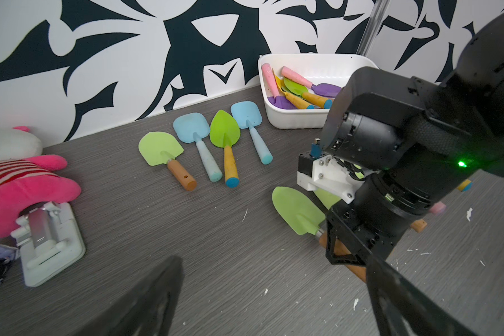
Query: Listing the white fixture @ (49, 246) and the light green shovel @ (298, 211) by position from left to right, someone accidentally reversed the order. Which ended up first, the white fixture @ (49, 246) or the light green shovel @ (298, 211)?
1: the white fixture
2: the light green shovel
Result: 2: the light green shovel
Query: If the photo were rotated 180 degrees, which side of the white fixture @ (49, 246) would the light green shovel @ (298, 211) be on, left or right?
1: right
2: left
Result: 2: left
